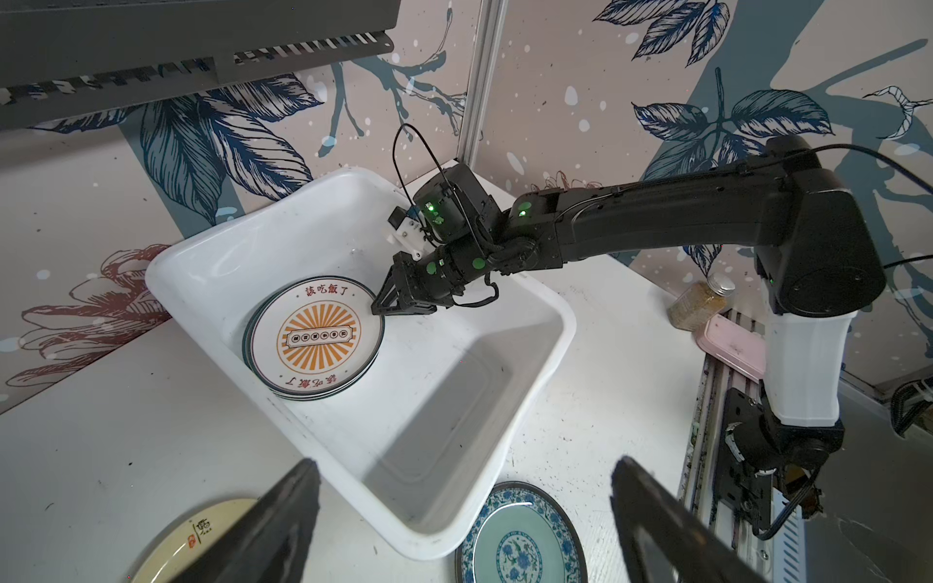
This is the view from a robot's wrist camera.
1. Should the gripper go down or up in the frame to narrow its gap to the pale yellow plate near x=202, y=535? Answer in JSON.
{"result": "down"}
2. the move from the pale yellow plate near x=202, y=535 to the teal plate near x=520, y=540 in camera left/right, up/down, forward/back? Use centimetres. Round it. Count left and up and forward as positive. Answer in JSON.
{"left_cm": -34, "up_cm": -4, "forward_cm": 5}
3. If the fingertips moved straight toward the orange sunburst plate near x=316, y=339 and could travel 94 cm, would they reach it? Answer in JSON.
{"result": true}
